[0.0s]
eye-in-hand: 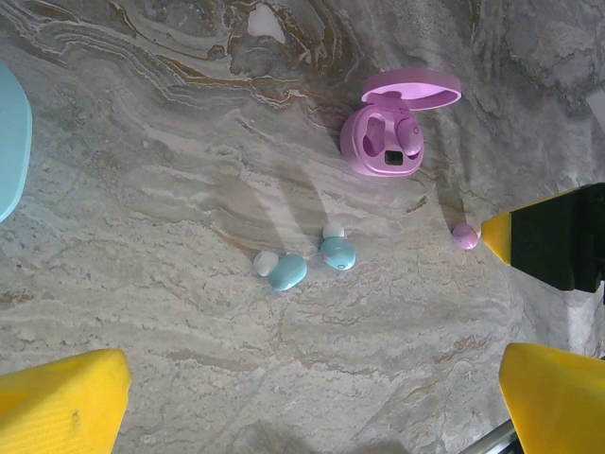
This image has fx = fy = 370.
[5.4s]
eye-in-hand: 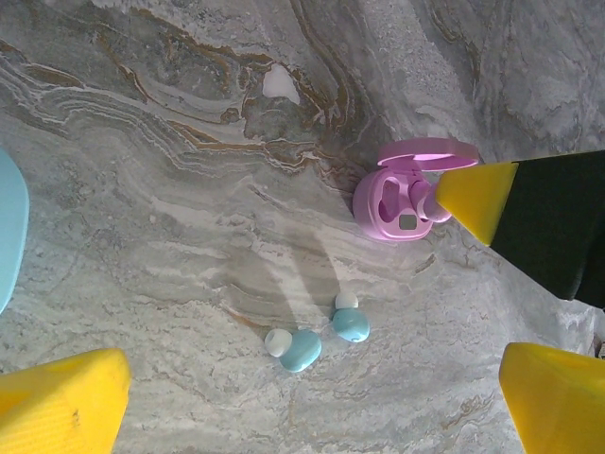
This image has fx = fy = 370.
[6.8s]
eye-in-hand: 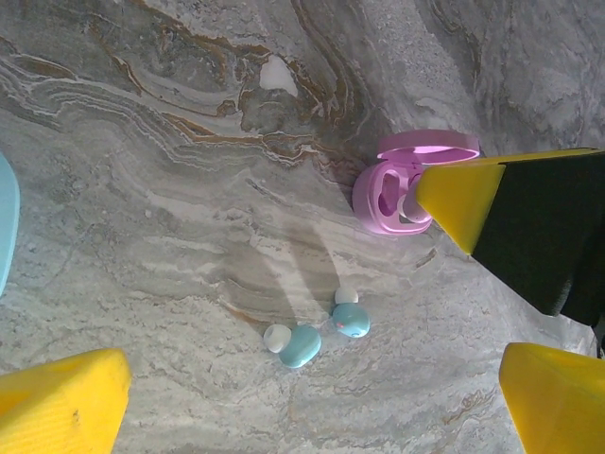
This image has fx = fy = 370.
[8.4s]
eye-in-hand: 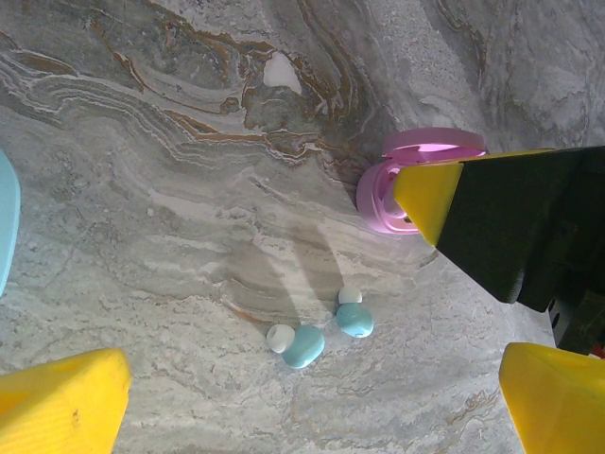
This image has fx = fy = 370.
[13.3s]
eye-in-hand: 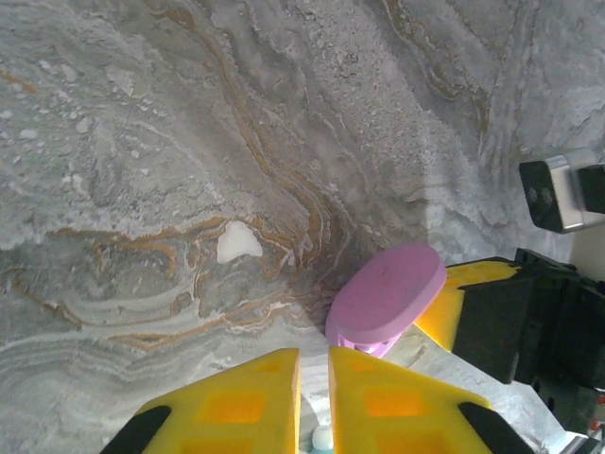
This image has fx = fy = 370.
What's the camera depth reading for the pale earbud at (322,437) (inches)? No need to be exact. Approximately 8 in.
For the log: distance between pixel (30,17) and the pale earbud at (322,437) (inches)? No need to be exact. Approximately 8 in.
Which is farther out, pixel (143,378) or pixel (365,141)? Pixel (365,141).
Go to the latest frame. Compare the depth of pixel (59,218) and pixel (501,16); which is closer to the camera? Pixel (59,218).
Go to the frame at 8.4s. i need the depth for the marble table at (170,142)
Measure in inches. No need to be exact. Approximately 6 in.
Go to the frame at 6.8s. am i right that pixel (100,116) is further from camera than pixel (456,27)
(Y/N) N.
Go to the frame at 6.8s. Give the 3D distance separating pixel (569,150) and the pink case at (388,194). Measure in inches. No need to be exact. Approximately 3 in.
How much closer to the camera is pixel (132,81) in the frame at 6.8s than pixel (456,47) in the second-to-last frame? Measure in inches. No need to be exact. 5 in.
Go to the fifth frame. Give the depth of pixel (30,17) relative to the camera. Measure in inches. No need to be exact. Approximately 5 in.
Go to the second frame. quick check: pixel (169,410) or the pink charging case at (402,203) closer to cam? Pixel (169,410).
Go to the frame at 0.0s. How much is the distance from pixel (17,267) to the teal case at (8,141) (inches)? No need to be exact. Approximately 2 in.
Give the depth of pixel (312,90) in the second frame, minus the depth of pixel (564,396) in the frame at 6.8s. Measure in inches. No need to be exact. 5 in.
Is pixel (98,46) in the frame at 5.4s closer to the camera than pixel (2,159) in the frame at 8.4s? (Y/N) N.
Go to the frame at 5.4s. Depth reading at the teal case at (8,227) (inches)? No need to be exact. Approximately 4 in.
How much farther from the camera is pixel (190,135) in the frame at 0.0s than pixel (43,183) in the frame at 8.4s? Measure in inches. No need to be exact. 2 in.
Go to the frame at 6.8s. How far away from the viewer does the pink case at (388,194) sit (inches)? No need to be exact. Approximately 8 in.
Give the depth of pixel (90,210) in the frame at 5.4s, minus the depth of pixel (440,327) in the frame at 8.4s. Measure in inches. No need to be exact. -5 in.
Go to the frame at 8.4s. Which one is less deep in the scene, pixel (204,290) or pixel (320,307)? Pixel (204,290).
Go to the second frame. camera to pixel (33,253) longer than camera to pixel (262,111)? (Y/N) N.
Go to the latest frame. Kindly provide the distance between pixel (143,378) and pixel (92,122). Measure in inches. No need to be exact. Approximately 4 in.
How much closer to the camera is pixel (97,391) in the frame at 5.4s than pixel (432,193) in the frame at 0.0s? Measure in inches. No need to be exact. 7 in.
